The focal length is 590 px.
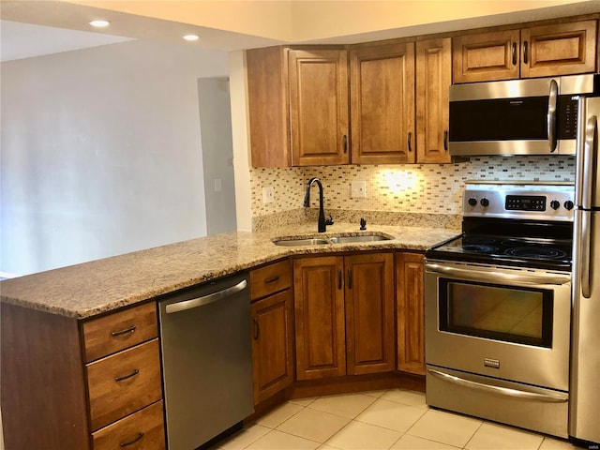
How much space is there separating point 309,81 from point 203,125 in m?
1.40

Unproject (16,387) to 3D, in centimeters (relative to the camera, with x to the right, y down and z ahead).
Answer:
(-116, 66, 241)

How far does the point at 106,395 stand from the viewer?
7.41 ft

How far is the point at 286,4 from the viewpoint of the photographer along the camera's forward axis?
11.3 feet

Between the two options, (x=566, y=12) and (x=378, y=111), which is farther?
(x=378, y=111)

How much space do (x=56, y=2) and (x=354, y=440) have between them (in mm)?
2369

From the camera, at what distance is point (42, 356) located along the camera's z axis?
7.51 feet

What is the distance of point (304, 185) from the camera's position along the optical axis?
4.26 meters

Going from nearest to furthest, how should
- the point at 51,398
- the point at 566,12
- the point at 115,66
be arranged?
the point at 51,398
the point at 566,12
the point at 115,66

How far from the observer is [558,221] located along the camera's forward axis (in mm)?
3191

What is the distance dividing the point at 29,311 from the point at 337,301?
5.34ft

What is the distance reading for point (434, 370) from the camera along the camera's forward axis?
317cm

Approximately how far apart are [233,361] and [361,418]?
79 centimetres

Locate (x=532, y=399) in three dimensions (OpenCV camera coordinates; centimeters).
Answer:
(113, 85, 287)

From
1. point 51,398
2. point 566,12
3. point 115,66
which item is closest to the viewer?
point 51,398

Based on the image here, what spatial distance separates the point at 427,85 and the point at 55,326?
232cm

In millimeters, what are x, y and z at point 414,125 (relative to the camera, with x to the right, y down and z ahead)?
(670, -582, 3445)

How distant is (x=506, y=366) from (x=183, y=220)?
295 centimetres

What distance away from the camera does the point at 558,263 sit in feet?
8.98

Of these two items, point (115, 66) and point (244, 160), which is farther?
point (115, 66)

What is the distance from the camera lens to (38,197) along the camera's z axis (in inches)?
243

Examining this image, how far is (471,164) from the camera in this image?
3.58 meters
